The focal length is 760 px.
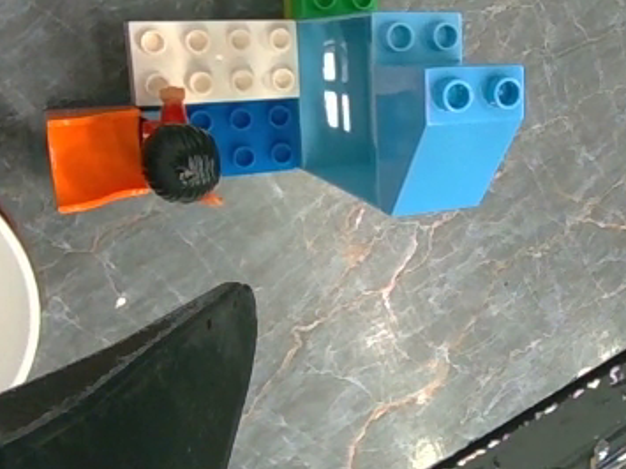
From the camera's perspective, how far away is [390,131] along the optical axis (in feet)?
0.761

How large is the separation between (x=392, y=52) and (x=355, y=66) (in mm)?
19

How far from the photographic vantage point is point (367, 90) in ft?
0.801

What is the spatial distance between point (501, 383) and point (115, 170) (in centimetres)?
24.4

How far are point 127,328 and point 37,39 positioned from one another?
12.4 cm

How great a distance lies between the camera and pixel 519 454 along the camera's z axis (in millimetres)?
440

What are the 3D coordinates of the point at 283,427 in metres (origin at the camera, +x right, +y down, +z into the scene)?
(-0.013, 0.094, 0.389)

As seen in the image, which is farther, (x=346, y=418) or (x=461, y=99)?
(x=346, y=418)

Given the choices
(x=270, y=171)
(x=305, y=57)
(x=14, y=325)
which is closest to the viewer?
(x=14, y=325)

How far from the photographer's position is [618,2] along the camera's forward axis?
39.3cm

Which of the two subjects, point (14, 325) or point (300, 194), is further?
point (300, 194)

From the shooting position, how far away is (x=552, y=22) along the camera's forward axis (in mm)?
383

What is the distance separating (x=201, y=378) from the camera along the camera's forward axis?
0.127m

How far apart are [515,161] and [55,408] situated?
0.335 metres

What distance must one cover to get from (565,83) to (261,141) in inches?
6.85

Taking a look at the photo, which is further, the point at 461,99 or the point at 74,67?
the point at 74,67

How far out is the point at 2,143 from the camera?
0.323m

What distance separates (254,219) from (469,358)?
145mm

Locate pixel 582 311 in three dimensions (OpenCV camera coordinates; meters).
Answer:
(0.159, 0.046, 0.433)

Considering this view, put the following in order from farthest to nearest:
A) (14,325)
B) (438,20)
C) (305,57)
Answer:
(305,57) > (14,325) > (438,20)

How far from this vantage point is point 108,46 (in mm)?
325

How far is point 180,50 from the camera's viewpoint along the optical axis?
0.304 meters

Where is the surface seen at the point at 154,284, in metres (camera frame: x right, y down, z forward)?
(-0.066, 0.021, 0.354)
